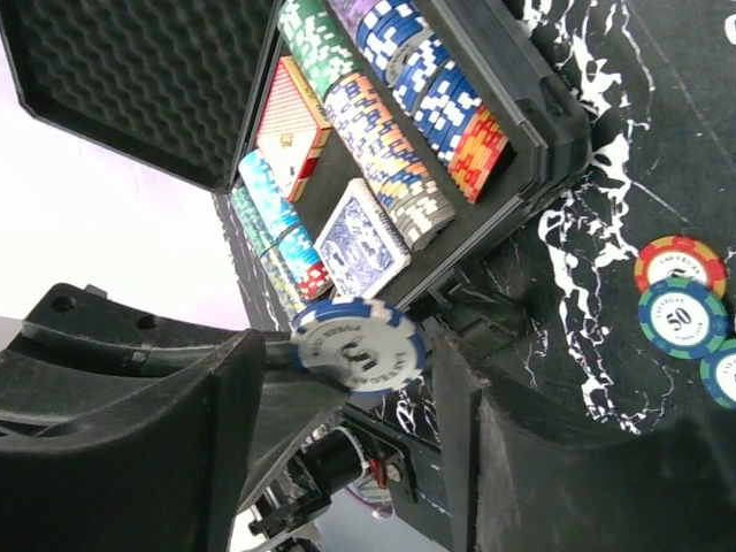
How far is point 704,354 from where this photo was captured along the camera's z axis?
0.227 metres

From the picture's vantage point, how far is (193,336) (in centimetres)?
18.1

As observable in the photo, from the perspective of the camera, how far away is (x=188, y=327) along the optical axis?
18.4 centimetres

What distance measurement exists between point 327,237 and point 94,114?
294 mm

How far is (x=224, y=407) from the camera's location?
0.132m

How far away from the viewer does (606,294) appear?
0.269m

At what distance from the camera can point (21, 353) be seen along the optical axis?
0.174 meters

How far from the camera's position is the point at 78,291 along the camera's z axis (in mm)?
192

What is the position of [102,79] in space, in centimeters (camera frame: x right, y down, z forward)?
(-24.1, -17.8, 45.3)

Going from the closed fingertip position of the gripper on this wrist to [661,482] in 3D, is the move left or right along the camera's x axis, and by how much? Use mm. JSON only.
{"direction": "right", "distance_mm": 36}

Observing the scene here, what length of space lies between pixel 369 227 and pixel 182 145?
278 mm

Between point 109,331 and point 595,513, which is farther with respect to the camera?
point 109,331

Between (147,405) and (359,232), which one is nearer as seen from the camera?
(147,405)

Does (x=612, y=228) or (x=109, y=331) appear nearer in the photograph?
(x=109, y=331)

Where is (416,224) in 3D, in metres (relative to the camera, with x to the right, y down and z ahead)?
(0.027, -0.028, 0.273)

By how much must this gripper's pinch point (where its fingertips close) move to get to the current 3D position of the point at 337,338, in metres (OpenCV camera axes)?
(-0.002, -0.001, -0.006)

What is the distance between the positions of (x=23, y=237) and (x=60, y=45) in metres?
0.319

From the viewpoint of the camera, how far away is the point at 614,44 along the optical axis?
226 mm

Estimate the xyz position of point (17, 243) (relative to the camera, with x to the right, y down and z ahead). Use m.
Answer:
(-0.451, -0.042, 0.641)

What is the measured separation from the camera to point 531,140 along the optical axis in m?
0.217

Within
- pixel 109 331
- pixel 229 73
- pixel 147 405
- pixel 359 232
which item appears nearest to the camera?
pixel 147 405

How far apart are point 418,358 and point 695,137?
16.5 centimetres

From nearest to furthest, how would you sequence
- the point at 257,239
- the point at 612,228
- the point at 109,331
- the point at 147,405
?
the point at 147,405 → the point at 109,331 → the point at 612,228 → the point at 257,239

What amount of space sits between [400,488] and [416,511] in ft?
0.095

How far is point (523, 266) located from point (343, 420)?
1.145ft

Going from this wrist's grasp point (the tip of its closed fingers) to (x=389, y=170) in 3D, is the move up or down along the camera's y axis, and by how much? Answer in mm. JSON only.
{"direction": "up", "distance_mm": 78}

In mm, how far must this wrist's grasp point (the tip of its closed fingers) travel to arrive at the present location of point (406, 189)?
145
